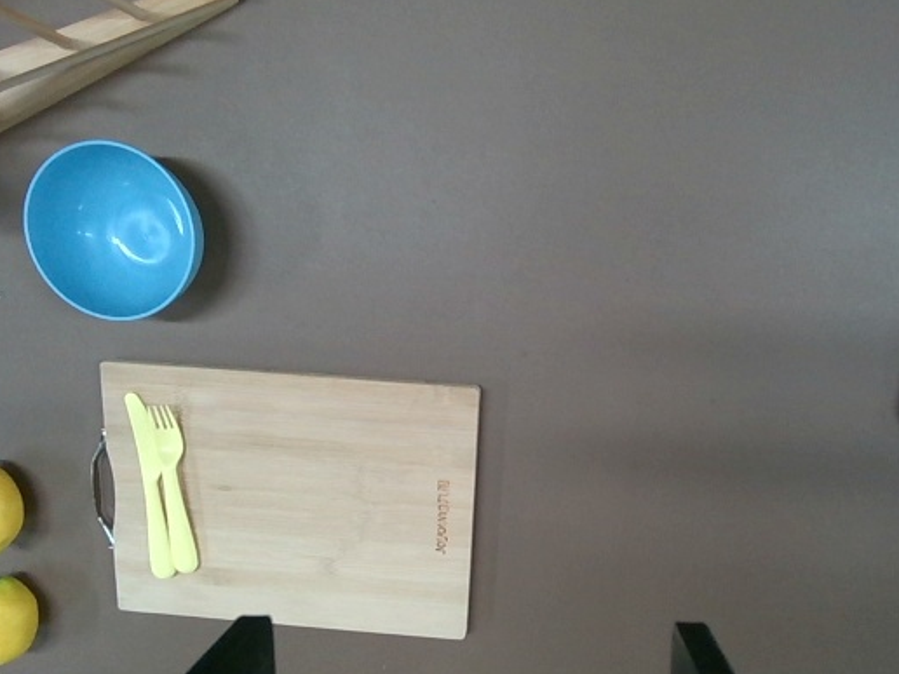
Does the cutting board fit in 15cm of space side to side? Write 1 for yes and 0 for no.
0
How far off is the blue bowl from whoever took this picture?
55.4cm
